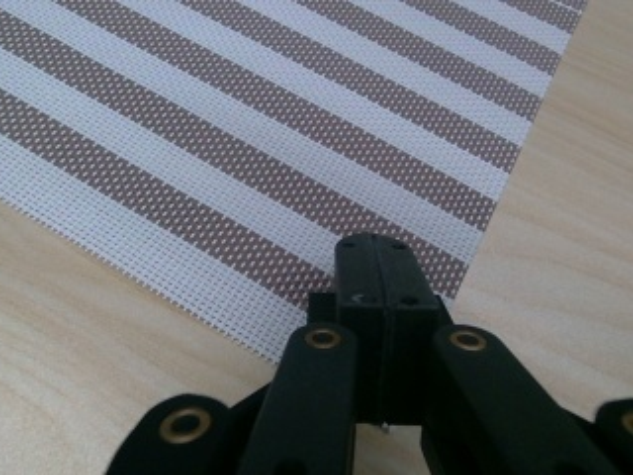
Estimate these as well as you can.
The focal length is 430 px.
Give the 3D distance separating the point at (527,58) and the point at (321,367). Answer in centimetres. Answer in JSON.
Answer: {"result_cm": 14.3}
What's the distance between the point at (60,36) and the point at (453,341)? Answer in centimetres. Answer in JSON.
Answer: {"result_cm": 14.9}
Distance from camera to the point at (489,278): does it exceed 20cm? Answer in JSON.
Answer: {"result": false}
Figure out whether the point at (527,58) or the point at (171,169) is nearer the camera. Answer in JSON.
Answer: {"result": "point at (171,169)"}
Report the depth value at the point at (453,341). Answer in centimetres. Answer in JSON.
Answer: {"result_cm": 6.7}
